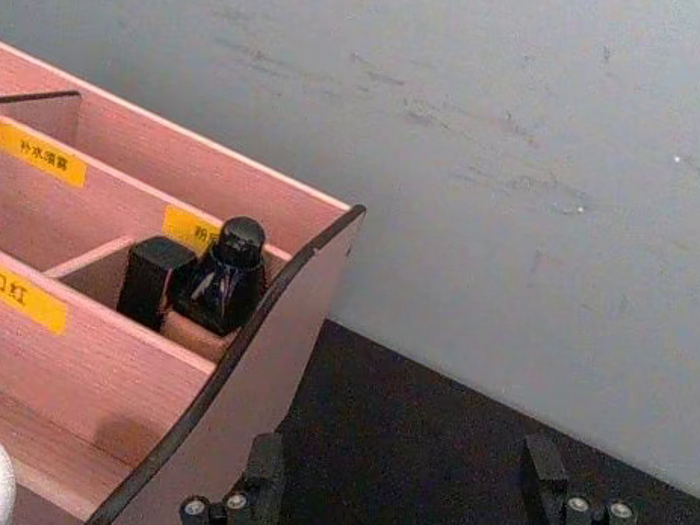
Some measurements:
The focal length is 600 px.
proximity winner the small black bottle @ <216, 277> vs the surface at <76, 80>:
small black bottle @ <216, 277>
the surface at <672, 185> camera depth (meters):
0.357
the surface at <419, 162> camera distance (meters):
0.401
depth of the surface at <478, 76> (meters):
0.371
